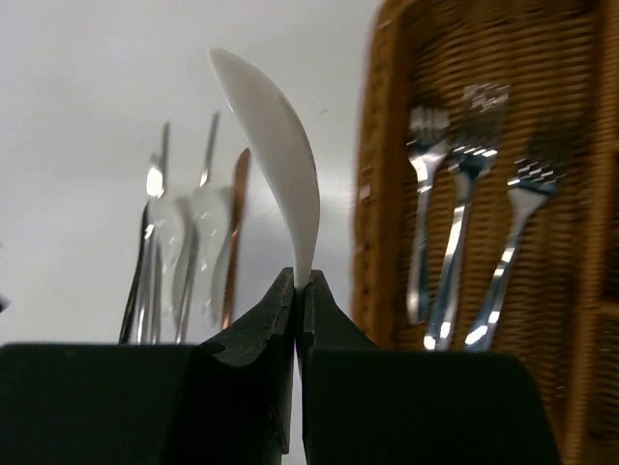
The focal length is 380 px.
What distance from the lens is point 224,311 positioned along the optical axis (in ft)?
1.161

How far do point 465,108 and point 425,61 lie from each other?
0.045m

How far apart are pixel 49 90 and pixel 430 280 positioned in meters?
0.482

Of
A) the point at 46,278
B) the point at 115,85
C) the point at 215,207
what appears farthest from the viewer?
the point at 46,278

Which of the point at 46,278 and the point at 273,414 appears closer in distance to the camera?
the point at 273,414

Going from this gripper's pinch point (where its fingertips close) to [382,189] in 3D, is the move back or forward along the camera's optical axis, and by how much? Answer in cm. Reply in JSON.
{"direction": "forward", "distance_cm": 8.9}

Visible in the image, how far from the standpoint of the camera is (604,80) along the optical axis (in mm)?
188

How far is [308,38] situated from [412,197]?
0.160 metres

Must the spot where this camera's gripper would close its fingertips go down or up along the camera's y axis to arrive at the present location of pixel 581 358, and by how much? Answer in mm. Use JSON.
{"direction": "down", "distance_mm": 48}

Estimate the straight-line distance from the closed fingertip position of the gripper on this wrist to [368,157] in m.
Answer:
0.113

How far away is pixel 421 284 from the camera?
27.3 centimetres

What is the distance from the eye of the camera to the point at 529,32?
242mm

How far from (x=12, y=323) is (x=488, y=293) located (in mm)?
578

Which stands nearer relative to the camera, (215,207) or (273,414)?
(273,414)

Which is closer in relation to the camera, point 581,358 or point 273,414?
point 273,414

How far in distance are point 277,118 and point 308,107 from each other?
0.211m

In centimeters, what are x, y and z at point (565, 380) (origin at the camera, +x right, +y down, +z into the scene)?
(15.7, 9.5, 23.8)

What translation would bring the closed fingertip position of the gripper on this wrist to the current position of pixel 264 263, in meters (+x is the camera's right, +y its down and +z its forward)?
(-0.042, 0.011, 0.189)

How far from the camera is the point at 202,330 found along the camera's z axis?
367 millimetres

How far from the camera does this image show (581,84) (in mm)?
233

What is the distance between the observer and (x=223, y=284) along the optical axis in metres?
0.352

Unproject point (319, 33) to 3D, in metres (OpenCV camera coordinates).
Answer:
(0.001, -0.160, 0.309)

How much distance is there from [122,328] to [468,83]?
40.8 centimetres

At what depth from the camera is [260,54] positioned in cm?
33.2

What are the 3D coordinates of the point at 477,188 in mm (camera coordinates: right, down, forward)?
(109, -28, 259)

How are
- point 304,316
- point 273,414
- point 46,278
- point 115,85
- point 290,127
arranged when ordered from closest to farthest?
1. point 273,414
2. point 304,316
3. point 290,127
4. point 115,85
5. point 46,278

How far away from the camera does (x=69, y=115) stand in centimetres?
43.6
